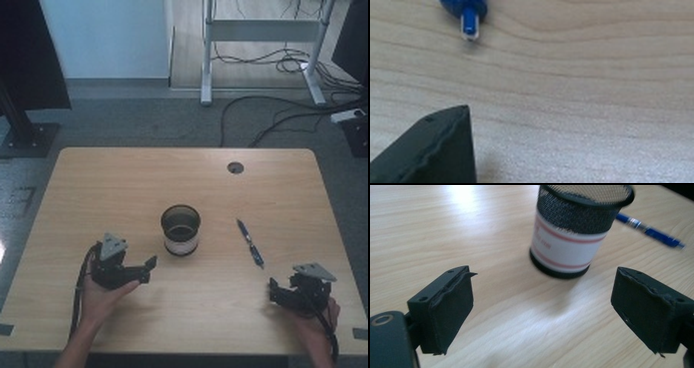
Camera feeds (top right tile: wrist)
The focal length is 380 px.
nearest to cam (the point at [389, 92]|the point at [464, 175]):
point at [464, 175]
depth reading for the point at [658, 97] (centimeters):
11
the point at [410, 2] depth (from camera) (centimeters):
14
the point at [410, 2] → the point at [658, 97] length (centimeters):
9
